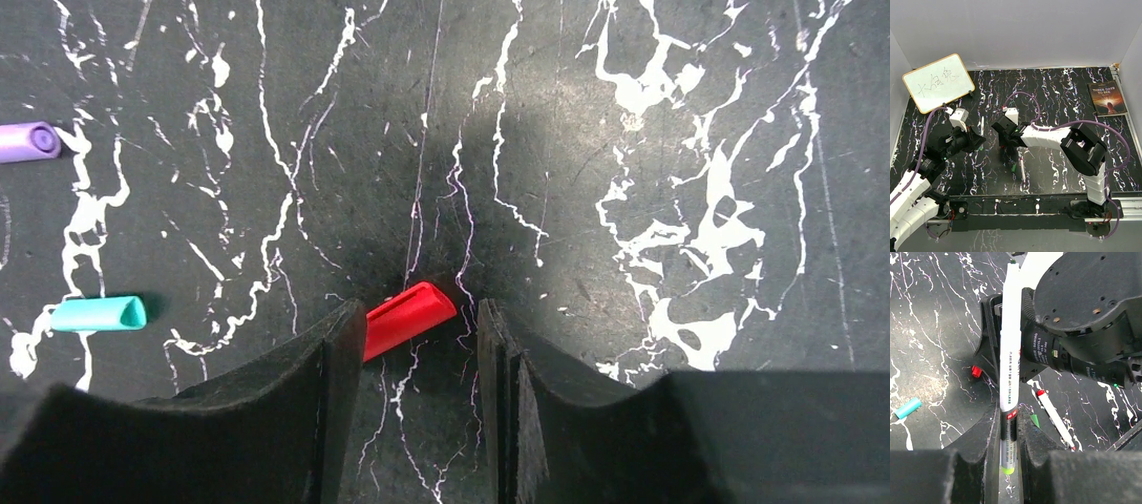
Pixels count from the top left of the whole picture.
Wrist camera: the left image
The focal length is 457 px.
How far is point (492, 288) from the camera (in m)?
0.153
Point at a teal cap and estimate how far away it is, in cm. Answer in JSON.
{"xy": [99, 313], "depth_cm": 16.6}
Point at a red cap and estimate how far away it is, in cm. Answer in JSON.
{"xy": [404, 317], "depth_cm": 15.1}
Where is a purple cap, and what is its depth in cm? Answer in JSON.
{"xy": [25, 141], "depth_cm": 15.2}
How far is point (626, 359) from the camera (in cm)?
15.4
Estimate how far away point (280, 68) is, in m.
0.145
